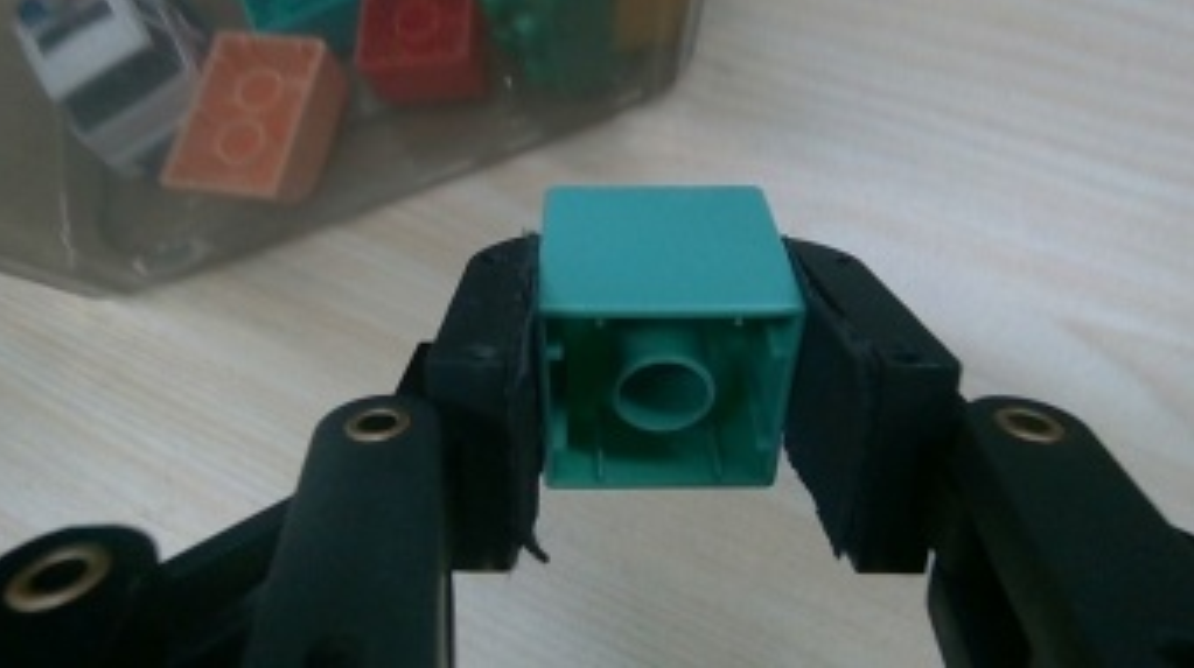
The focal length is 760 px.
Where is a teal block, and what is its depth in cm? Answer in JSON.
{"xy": [663, 337], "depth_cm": 9.5}
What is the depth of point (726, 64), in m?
0.227
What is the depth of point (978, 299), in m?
0.193
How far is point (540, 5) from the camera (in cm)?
15.9
